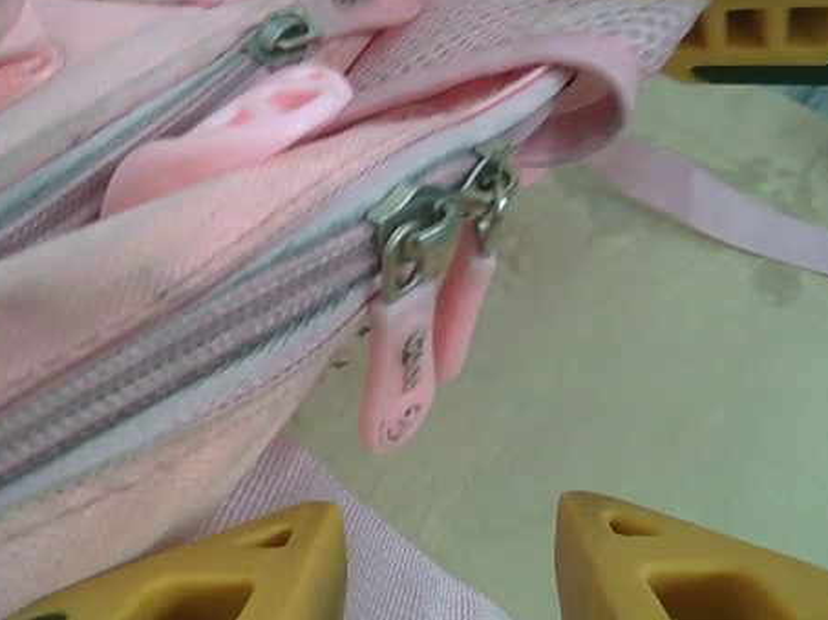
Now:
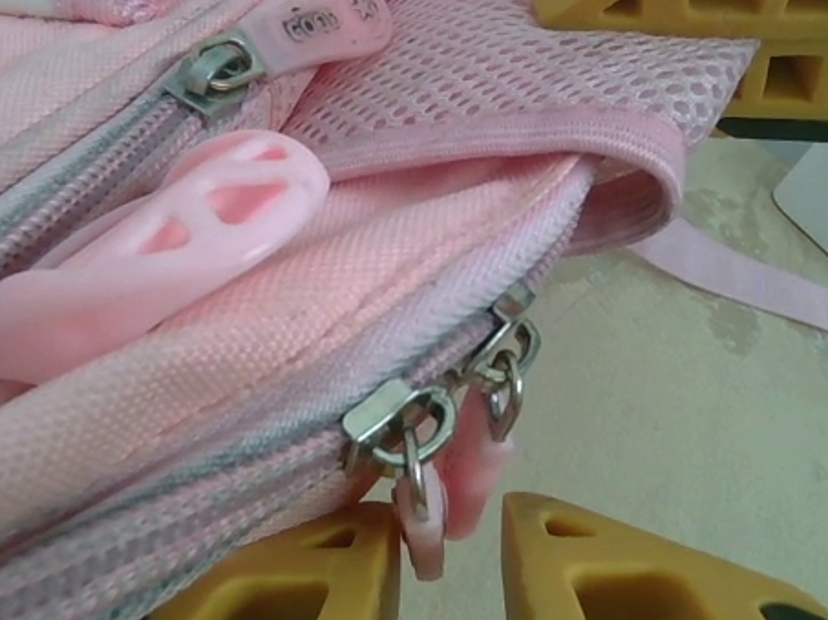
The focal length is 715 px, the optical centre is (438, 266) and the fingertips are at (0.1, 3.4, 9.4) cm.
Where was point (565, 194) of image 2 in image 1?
[536, 89]
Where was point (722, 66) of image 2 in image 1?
[673, 9]
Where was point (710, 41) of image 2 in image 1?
out of view
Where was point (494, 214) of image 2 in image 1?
[479, 105]
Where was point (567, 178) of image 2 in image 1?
[537, 79]
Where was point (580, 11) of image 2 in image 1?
out of view
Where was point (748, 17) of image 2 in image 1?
out of view
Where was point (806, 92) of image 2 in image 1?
[761, 41]
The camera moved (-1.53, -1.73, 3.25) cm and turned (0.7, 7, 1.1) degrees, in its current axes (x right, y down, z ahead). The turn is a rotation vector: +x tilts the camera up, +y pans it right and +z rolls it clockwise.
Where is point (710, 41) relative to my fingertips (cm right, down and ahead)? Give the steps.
Match in image 1: out of view, so can't triangulate
Estimated depth ≈ 9.7 cm
Right of the camera = (x − centre x) × depth ÷ focal length = (710 − 438) × 9.7 ÷ 715 = 3.7 cm
Down from the camera = (y − centre y) × depth ÷ focal length = (41 − 266) × 9.7 ÷ 715 = -3.1 cm
Offset = (right, down, depth) − fingertips = (3.7, -3.1, 9.7) − (0.1, 3.4, 9.4) = (3.6, -6.5, 0.3) cm
Between the fingers? no
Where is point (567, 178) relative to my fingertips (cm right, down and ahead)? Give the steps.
Match in image 1: (537, 79)
Lens distortion: small
Corrected for the turn = (537, 79) rotated by (-0.7, -7, -1.1) degrees = (445, 89)
Shift in x = 445 − 567 = -122 px
Pixels from centre = 445 − 438 = 7 px
Depth = (focal length × move right − pixels from centre × move ahead) ÷ shift = (715 × (-1.53) − 7 × 3.25) ÷ (-122) = (-1093.95 − 22.75) ÷ (-122) = -1116.7 ÷ (-122) = 9.2 cm
Right of the camera = (x − centre x) × depth ÷ focal length = (567 − 438) × 9.2 ÷ 715 = 1.7 cm
Down from the camera = (y − centre y) × depth ÷ focal length = (178 − 266) × 9.2 ÷ 715 = -1.1 cm
Offset = (right, down, depth) − fingertips = (1.7, -1.1, 9.2) − (0.1, 3.4, 9.4) = (1.6, -4.5, -0.2) cm
Between the fingers? no
